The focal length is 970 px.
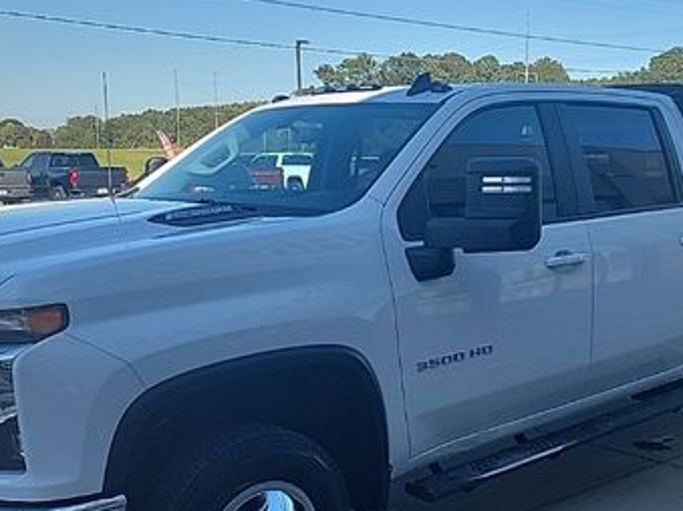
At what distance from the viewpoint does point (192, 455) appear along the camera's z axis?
3.15m

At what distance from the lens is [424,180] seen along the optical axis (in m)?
3.80

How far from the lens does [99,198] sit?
4.75 meters

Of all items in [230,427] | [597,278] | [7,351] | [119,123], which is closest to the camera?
[7,351]

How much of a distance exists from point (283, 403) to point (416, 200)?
93cm

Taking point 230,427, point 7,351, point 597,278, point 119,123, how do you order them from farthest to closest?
point 119,123 > point 597,278 > point 230,427 > point 7,351

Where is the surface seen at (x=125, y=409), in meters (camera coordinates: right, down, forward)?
(-0.63, 0.45, 2.90)

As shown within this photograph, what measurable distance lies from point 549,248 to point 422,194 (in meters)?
0.74

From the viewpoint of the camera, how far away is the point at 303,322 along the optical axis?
330 cm

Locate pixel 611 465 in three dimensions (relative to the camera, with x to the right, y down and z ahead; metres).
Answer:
(1.54, 1.20, 5.39)

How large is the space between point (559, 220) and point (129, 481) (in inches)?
86.7

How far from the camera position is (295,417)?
3.59 metres

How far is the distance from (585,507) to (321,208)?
87.6 inches

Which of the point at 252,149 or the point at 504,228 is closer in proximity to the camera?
the point at 504,228

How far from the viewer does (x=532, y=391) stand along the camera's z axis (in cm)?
421

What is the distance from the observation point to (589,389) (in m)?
4.56

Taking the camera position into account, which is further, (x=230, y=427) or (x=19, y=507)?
(x=230, y=427)

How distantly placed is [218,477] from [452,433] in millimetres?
1170

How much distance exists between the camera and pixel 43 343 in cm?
279

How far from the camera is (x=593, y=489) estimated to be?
16.4ft

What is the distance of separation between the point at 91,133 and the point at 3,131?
35.4ft

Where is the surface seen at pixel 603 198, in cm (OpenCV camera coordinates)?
(125, -28, 458)

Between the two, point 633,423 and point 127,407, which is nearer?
point 127,407
